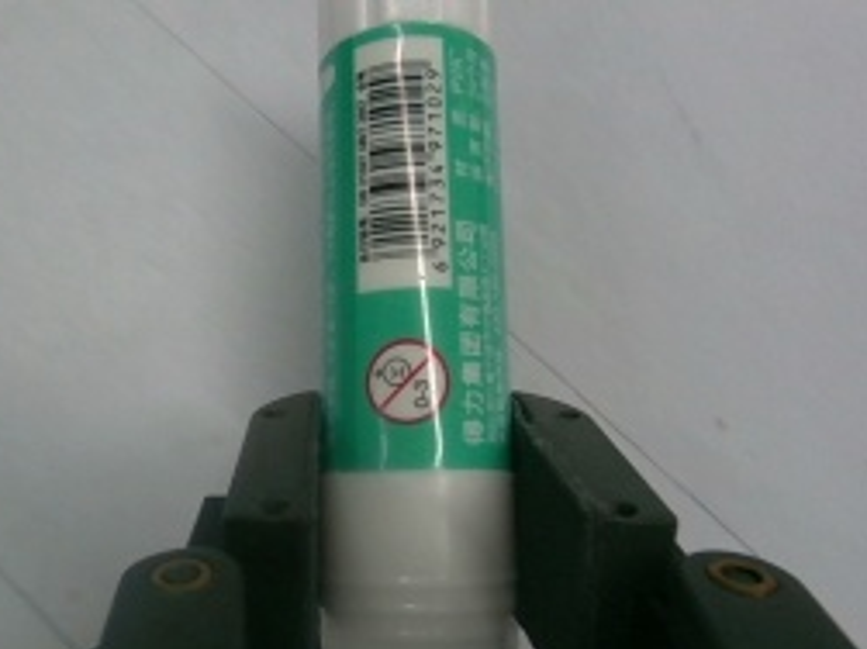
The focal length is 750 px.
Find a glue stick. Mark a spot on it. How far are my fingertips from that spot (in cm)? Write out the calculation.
Where the fingertips would meet: pixel (407, 457), depth ~ 11.2 cm
Glue stick: pixel (416, 391), depth ~ 8.7 cm
Ahead = object depth - fingertip depth = 8.7 - 11.2 = -2.5 cm
Right of the fingertips ~ -0.1 cm
Down from the fingertips ~ -0.9 cm
Distance = sqrt(ahead**2 + right**2 + down**2) = sqrt((-2.5)**2 + (-0.1)**2 + (-0.9)**2) = 2.7 cm
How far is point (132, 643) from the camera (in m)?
0.060
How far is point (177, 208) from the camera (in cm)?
14.4
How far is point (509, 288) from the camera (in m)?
0.144
